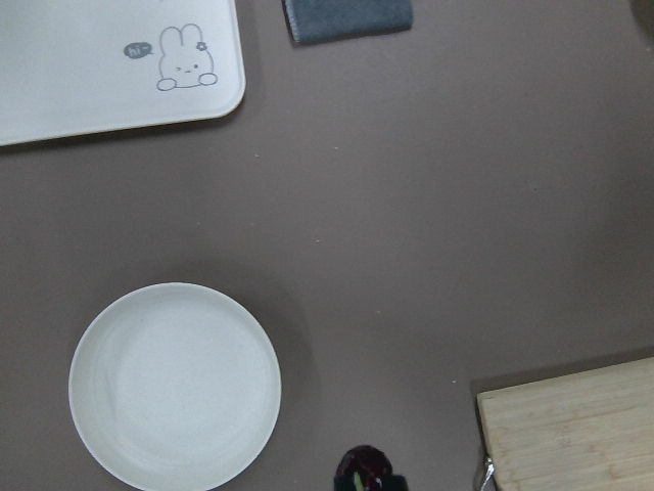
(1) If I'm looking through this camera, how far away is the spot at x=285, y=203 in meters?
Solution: 0.471 m
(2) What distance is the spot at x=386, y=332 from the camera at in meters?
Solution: 0.471 m
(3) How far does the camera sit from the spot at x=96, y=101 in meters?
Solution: 0.468 m
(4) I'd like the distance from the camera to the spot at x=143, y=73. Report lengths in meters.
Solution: 0.468 m
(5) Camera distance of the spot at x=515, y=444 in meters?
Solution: 0.453 m
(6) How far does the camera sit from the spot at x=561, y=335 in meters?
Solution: 0.471 m
